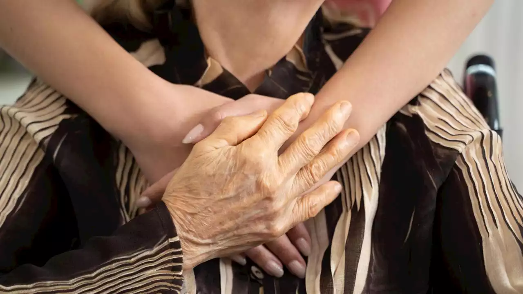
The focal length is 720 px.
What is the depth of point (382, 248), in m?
0.654
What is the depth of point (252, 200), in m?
0.614
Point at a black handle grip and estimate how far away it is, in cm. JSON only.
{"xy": [483, 88], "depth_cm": 82.7}
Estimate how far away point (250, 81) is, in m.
0.729
